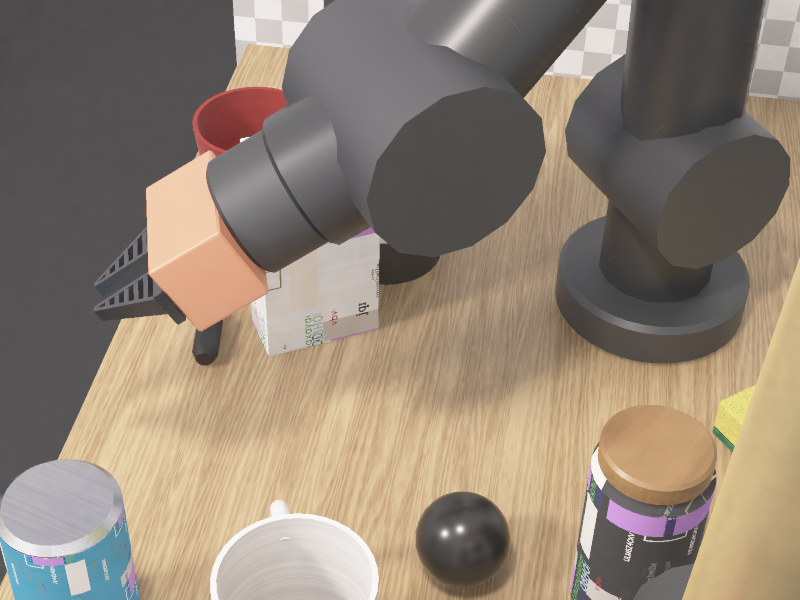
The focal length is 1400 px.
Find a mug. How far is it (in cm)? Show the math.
Pixel: (295, 561)
Edge pixels: (221, 550), (369, 550)
Apparent size = 369 - 221 = 148 px
True size ≈ 7.7 cm
Depth = focal length × true size / apparent size = 1400 × 7.7 / 148 = 72.8 cm
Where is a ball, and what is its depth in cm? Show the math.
Pixel: (462, 539)
Edge pixels: (429, 505), (496, 572)
Apparent size = √((496 - 429)² + (572 - 505)²) = 95 px
True size ≈ 5.5 cm
Depth = focal length × true size / apparent size = 1400 × 5.5 / 95 = 81.1 cm
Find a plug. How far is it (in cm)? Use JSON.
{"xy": [207, 344], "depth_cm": 97.3}
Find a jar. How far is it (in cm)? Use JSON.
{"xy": [643, 501], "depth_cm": 73.6}
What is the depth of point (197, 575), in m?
0.848
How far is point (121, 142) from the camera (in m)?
2.635
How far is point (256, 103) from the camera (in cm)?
105.1
